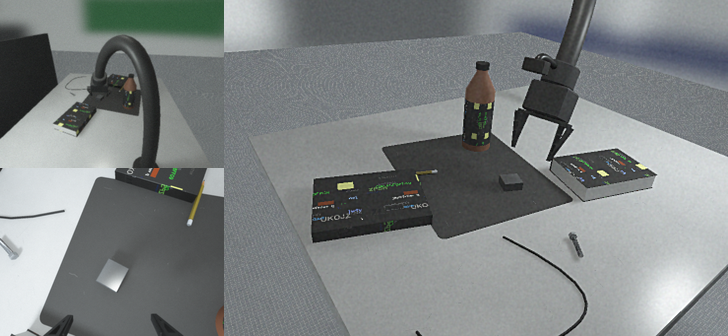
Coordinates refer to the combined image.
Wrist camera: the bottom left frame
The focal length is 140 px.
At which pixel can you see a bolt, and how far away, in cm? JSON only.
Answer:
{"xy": [8, 250], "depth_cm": 24.3}

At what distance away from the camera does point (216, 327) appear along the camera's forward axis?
190mm

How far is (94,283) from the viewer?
22.2cm

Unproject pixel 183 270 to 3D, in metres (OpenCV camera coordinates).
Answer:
(0.112, 0.029, 0.220)

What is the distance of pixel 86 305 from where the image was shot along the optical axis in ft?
0.696

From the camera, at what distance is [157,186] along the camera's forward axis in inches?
10.16

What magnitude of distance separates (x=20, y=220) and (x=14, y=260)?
80 millimetres

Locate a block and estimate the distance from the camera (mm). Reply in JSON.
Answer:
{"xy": [112, 275], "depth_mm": 205}

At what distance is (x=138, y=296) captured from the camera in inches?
8.31

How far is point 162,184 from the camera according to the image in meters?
0.251

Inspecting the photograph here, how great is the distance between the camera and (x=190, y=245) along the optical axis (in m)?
0.232

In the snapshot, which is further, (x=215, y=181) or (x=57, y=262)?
(x=215, y=181)

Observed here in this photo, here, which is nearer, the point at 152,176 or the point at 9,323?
the point at 9,323

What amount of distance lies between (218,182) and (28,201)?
0.382m

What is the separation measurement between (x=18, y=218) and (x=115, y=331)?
271mm

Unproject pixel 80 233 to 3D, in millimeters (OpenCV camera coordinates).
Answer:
(-57, -34, 254)

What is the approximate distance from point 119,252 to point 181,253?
10.1cm

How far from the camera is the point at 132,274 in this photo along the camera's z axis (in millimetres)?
223

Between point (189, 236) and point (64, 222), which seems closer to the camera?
point (189, 236)

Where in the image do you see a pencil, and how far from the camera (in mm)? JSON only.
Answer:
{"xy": [195, 205], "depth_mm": 249}
